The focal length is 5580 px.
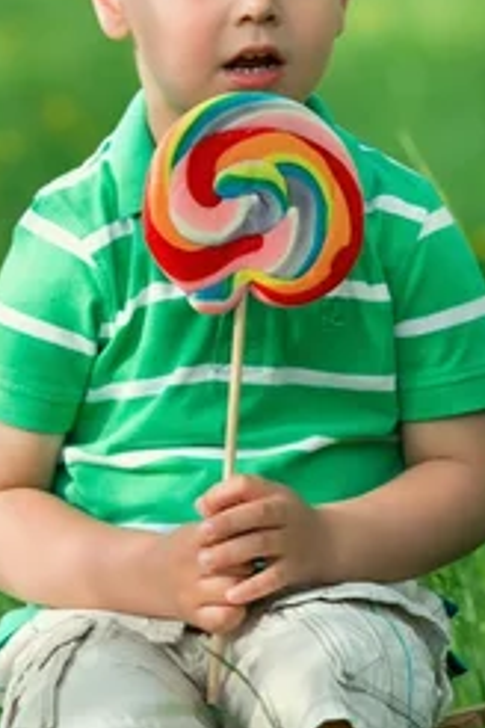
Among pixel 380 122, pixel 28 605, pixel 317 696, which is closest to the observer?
pixel 317 696

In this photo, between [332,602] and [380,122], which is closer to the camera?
[332,602]

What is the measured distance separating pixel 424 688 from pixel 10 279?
64 centimetres

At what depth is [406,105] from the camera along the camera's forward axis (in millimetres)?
18664

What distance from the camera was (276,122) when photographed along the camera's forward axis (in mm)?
5505

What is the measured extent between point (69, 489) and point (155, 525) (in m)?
0.14

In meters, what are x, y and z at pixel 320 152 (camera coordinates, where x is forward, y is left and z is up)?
(5.52, -0.08, 0.21)

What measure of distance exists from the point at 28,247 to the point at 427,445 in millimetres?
462

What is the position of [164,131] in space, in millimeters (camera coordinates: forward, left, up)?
(5840, 82, 243)

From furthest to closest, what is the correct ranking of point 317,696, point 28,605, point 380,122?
point 380,122 > point 28,605 > point 317,696

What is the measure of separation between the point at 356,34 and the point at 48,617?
17.0m

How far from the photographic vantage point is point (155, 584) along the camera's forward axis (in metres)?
5.46

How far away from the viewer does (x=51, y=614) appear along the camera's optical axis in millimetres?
5683

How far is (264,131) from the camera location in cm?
550

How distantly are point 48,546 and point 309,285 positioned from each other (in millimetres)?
369

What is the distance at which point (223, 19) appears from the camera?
18.6 feet

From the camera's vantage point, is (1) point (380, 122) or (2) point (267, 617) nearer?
(2) point (267, 617)

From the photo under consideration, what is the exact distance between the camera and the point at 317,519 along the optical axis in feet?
18.0

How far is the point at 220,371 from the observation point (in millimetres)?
5723

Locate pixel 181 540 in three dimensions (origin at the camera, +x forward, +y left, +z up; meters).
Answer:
(5.40, 0.06, -0.17)

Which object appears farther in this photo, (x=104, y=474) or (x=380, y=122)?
(x=380, y=122)

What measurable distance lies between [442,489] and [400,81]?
14.3 m

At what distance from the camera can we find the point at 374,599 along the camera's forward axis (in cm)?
556
